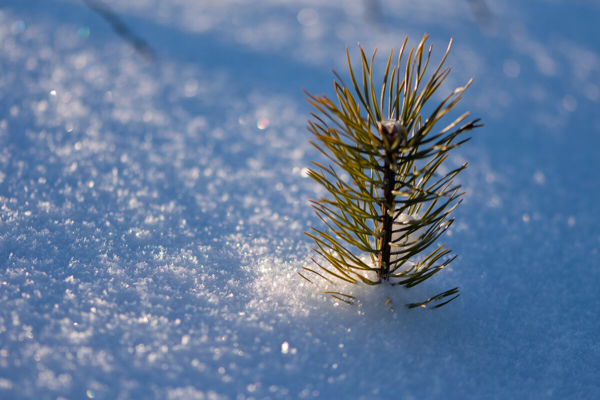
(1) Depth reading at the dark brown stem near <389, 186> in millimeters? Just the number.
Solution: 276
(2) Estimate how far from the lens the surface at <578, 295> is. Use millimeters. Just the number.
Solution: 335
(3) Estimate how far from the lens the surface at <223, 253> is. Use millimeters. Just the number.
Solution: 335
